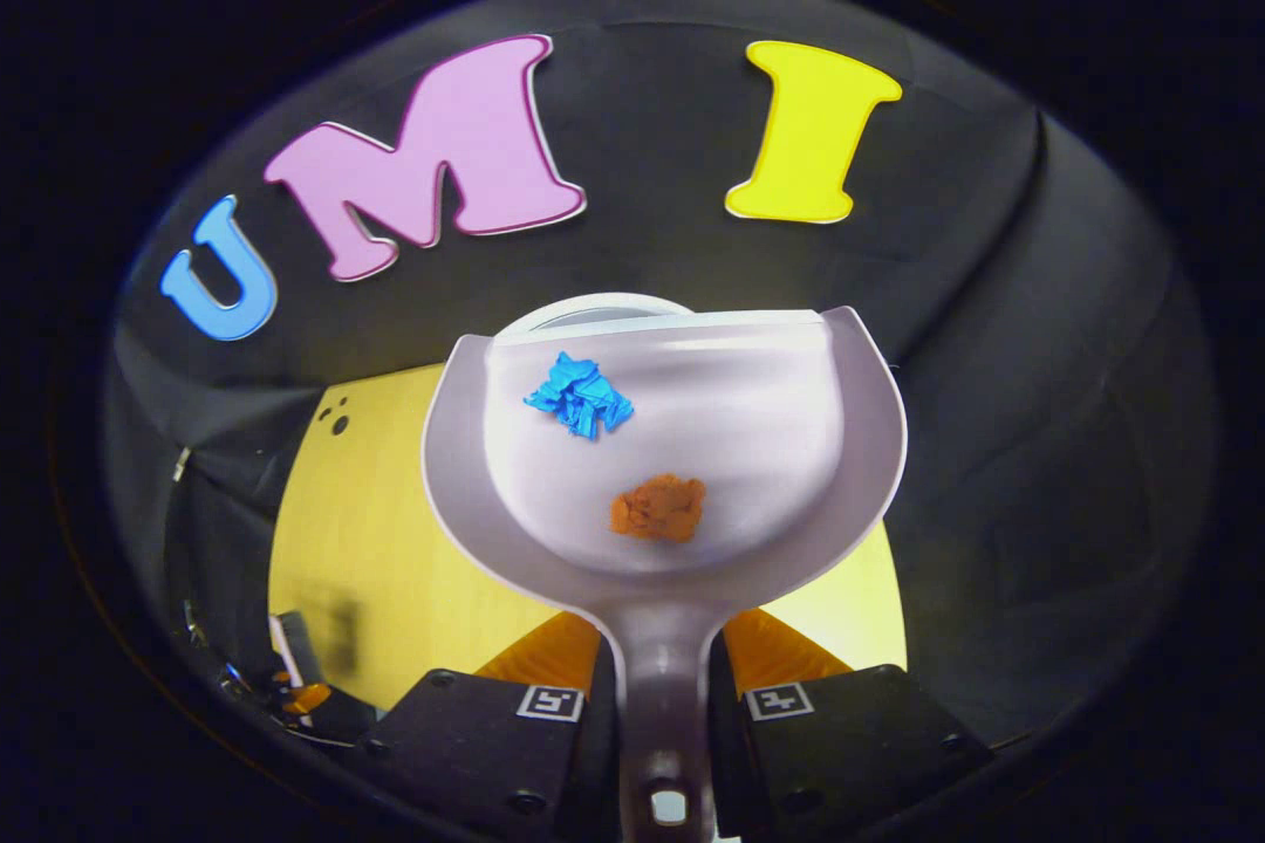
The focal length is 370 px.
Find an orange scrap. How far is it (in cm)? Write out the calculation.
Pixel: (660, 506)
Opposite edges: (615, 498), (700, 515)
Size in pixels = √((700 − 615)² + (515 − 498)²) = 87 px
Physical size ≈ 3.6 cm
Depth = focal length × physical size / size in pixels = 370 × 3.6 / 87 = 15.3 cm
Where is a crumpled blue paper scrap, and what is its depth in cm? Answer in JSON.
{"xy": [581, 395], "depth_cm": 16.5}
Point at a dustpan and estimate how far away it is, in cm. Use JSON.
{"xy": [669, 434], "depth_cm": 16.3}
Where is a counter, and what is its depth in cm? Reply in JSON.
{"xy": [375, 539], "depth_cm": 44.4}
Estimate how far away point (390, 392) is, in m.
0.62
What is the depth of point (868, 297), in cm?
50.5
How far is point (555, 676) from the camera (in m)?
0.08
